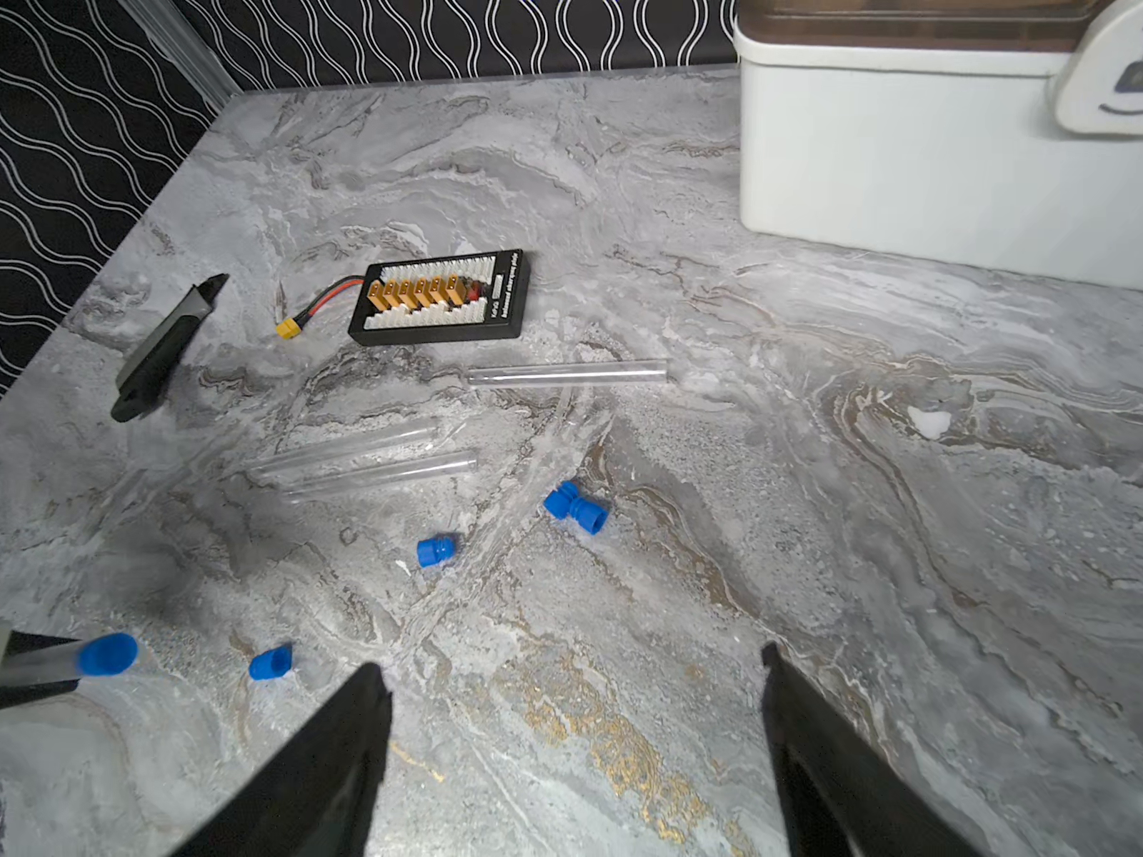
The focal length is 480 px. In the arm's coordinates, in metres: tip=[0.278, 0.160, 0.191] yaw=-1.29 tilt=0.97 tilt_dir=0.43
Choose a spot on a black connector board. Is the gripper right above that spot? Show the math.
Black connector board: at (453, 298)
Going straight down, the gripper lands at: (657, 697)
Gap right in the picture ≈ -0.142 m
Gap up in the picture ≈ 0.255 m
Picture right, in the arm's axes = (cos(yaw), sin(yaw)) = (cos(-1.29), sin(-1.29)) = (0.277, -0.961)
Picture up, in the arm's axes = (-sin(yaw), cos(yaw)) = (0.961, 0.277)
Move = gap right × picture right + gap up × picture up = -0.142 × (0.277, -0.961) + 0.255 × (0.961, 0.277) = (0.206, 0.207) m
Target = tip + move = (0.278, 0.160) + (0.206, 0.207) = (0.484, 0.367) m
Length of the move = √(0.206² + 0.207²) = 0.292 m
Lined up (within 0.02 m)? 0.292 ≥ 0.02, so no
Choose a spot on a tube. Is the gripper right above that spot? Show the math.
Tube: at (634, 370)
Going straight down, the gripper lands at: (657, 697)
Gap right in the picture ≈ -0.004 m
Gap up in the picture ≈ 0.187 m
Picture right, in the arm's axes = (cos(yaw), sin(yaw)) = (cos(-1.29), sin(-1.29)) = (0.277, -0.961)
Picture up, in the arm's axes = (-sin(yaw), cos(yaw)) = (0.961, 0.277)
Move = gap right × picture right + gap up × picture up = -0.004 × (0.277, -0.961) + 0.187 × (0.961, 0.277) = (0.179, 0.056) m
Target = tip + move = (0.278, 0.160) + (0.179, 0.056) = (0.457, 0.216) m
Length of the move = √(0.179² + 0.056²) = 0.188 m
Lined up (within 0.02 m)? 0.188 ≥ 0.02, so no
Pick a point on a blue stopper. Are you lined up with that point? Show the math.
Blue stopper: at (110, 653)
Going straight down, the gripper lands at: (657, 697)
Gap right in the picture ≈ -0.219 m
Gap up in the picture ≈ 0.011 m
Picture right, in the arm's axes = (cos(yaw), sin(yaw)) = (cos(-1.29), sin(-1.29)) = (0.277, -0.961)
Picture up, in the arm's axes = (-sin(yaw), cos(yaw)) = (0.961, 0.277)
Move = gap right × picture right + gap up × picture up = -0.219 × (0.277, -0.961) + 0.011 × (0.961, 0.277) = (-0.050, 0.214) m
Target = tip + move = (0.278, 0.160) + (-0.050, 0.214) = (0.228, 0.374) m
Length of the move = √((-0.050)² + 0.214²) = 0.220 m
Lined up (within 0.02 m)? 0.220 ≥ 0.02, so no
